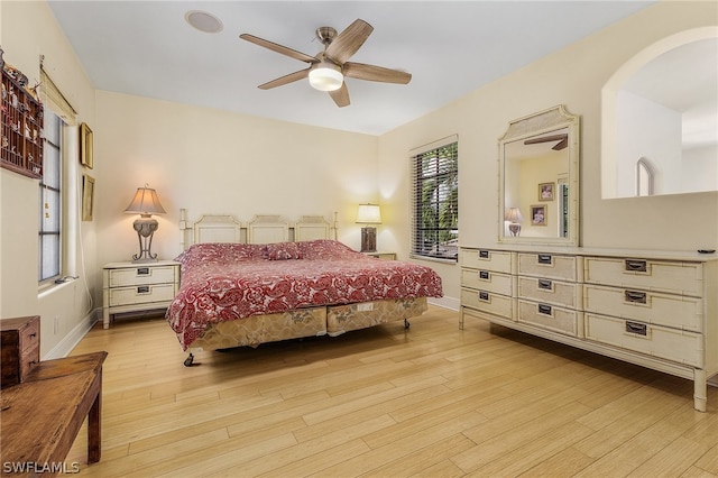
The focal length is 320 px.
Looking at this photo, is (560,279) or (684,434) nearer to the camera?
(684,434)

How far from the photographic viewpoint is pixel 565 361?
2.54 meters

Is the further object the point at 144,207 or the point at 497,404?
the point at 144,207

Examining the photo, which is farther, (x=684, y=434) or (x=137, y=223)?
(x=137, y=223)

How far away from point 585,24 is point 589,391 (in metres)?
2.80

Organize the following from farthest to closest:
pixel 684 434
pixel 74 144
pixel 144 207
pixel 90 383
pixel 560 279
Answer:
pixel 144 207, pixel 74 144, pixel 560 279, pixel 684 434, pixel 90 383

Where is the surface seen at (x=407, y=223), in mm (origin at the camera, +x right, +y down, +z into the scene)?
(764, -237, 5062)

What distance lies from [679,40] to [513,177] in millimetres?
1519

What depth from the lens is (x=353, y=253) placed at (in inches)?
175

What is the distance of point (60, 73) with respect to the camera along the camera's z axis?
2699 millimetres

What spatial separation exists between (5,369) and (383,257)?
4.37m

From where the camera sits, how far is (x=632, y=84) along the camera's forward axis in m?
2.75

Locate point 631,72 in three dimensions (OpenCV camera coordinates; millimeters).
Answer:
(2181, -1336, 2592)

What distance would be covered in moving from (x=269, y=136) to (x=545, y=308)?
4.14 m

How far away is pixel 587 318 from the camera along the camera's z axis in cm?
237

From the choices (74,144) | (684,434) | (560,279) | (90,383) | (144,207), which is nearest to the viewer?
(90,383)

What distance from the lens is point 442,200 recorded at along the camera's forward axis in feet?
14.7

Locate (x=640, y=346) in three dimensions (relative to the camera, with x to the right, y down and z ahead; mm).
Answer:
(1815, 692, 2088)

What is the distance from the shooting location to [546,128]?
10.2ft

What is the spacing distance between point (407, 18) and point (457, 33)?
486 millimetres

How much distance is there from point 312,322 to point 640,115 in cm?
330

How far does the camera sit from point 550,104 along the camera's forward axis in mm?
3090

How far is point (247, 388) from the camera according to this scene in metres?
2.14
